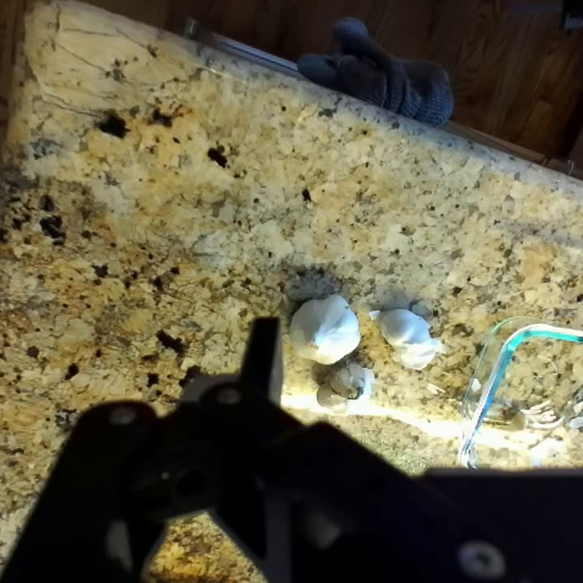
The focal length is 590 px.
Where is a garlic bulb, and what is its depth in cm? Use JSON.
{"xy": [325, 325], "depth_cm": 50.4}
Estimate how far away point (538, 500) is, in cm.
9.1
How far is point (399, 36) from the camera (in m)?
1.384
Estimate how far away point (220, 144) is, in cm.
45.8
